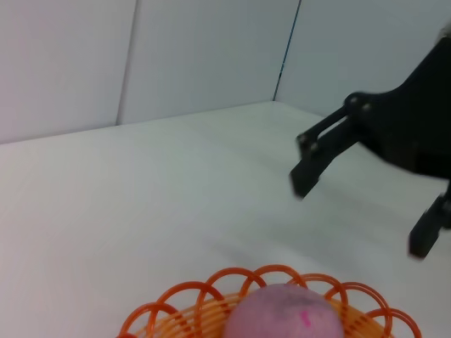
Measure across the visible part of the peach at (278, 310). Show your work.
True size ≈ 5.3 cm
Edge pixels: (233, 310), (335, 310)
Size in pixels = 335 - 233 = 102 px
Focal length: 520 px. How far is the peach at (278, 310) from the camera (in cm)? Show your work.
Distance from the camera = focal length · true size / size in pixels = 520 · 5.3 / 102 = 27.0 cm
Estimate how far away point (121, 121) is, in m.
0.593
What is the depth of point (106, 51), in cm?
53.5
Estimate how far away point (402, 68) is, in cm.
79.3
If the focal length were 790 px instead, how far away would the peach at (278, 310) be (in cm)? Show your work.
Distance from the camera = focal length · true size / size in pixels = 790 · 5.3 / 102 = 41.0 cm
